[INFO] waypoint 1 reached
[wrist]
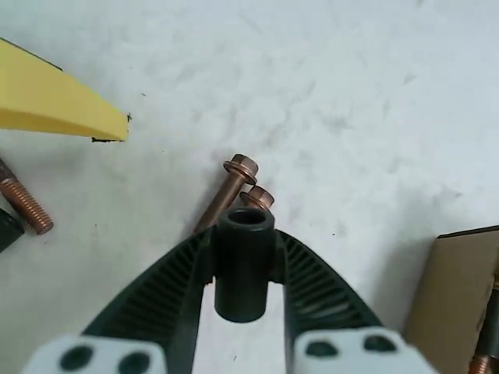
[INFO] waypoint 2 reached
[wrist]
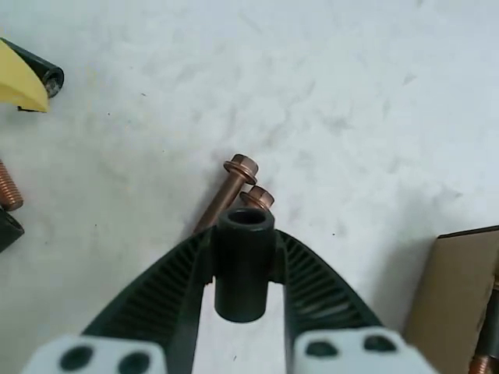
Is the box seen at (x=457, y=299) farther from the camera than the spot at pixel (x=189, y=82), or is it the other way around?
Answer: The spot at pixel (x=189, y=82).
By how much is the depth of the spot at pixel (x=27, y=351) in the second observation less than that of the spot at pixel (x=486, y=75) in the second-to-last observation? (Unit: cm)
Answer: 8.6 cm.
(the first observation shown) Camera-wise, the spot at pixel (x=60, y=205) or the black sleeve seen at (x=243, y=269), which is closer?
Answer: The black sleeve seen at (x=243, y=269).
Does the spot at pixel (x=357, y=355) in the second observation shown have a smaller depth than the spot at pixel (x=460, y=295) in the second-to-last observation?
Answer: Yes.
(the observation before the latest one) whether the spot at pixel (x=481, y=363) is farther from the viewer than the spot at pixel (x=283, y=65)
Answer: No.
